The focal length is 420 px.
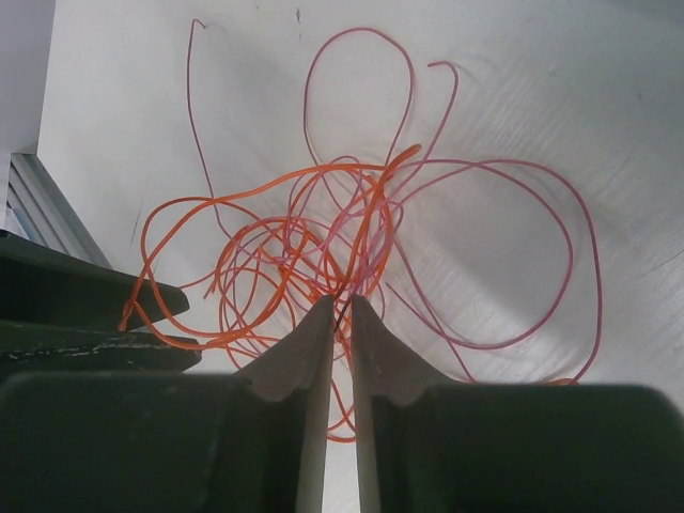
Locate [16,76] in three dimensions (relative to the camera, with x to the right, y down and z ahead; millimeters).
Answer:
(-353, -201, 447)

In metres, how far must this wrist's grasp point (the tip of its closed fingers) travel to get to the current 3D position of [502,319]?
0.07

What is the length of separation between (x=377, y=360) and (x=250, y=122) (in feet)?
0.67

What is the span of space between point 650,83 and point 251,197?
0.20 meters

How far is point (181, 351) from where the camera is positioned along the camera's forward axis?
17.3 centimetres

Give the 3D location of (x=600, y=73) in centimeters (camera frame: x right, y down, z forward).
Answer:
(9.1, -6.7, 14.6)

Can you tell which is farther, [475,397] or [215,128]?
[215,128]

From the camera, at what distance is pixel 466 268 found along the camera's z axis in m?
0.18

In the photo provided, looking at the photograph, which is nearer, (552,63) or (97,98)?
(552,63)

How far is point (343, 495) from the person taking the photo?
0.25 metres

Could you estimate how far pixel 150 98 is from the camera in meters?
0.31

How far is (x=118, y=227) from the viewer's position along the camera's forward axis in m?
0.37

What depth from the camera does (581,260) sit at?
15.7 cm

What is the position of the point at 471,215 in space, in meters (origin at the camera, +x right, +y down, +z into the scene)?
(0.055, -0.020, 0.180)

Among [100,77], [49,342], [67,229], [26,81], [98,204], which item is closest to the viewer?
[49,342]

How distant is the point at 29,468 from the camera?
29mm

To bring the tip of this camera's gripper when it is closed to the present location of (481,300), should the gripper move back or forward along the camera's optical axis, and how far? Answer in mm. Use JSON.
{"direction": "forward", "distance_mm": 33}

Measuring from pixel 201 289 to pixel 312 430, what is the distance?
0.25 metres

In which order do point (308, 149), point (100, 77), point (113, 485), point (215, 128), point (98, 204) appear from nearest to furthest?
point (113, 485), point (308, 149), point (215, 128), point (100, 77), point (98, 204)

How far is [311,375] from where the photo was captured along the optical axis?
0.08 m

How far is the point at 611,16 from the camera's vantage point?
14.2 centimetres

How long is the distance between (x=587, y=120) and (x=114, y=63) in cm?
34.8

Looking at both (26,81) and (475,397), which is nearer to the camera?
(475,397)

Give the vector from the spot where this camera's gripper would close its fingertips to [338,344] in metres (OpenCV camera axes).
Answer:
(-0.001, 0.029, 0.085)

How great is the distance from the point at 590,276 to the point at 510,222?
3.6 centimetres

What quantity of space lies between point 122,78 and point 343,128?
0.23 meters

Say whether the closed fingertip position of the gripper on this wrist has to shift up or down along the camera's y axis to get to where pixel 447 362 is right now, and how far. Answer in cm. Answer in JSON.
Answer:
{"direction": "down", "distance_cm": 3.0}
